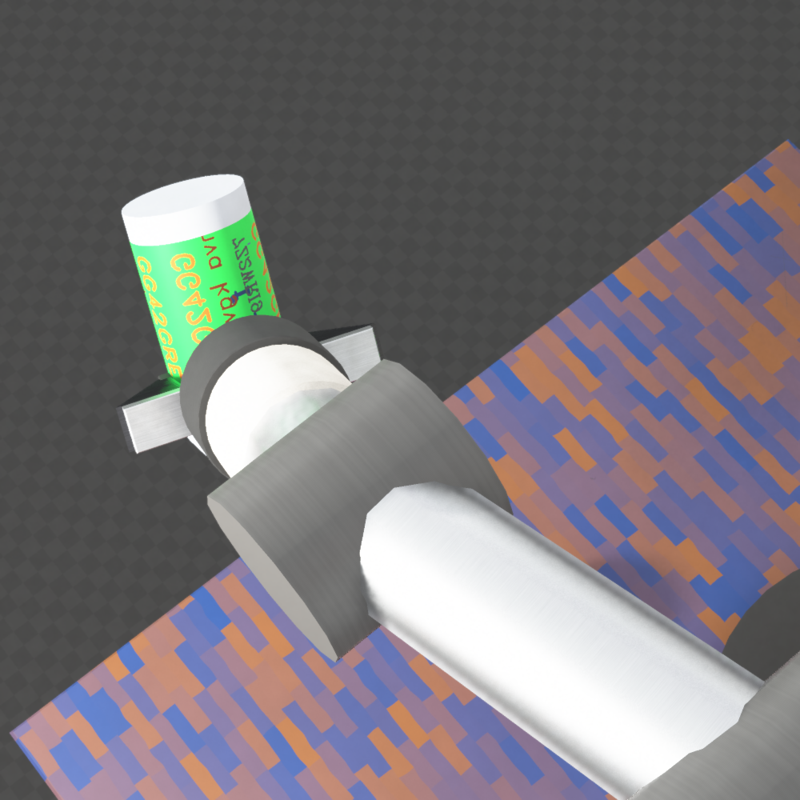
1. dist the spot at pixel (790, 607) to the spot at pixel (726, 46)?
[A] 0.39 metres
[B] 1.74 metres
[C] 0.64 metres
[D] 1.06 metres
[D] 1.06 metres
2. How far into the scene is the spot at pixel (33, 155), counting from the camera?
[A] 4.70 metres
[B] 2.21 metres
[B] 2.21 metres
3. Find the distance between the spot at pixel (435, 742) and the spot at pixel (674, 194).
[A] 0.58 metres
[B] 0.99 metres
[C] 0.34 metres
[B] 0.99 metres
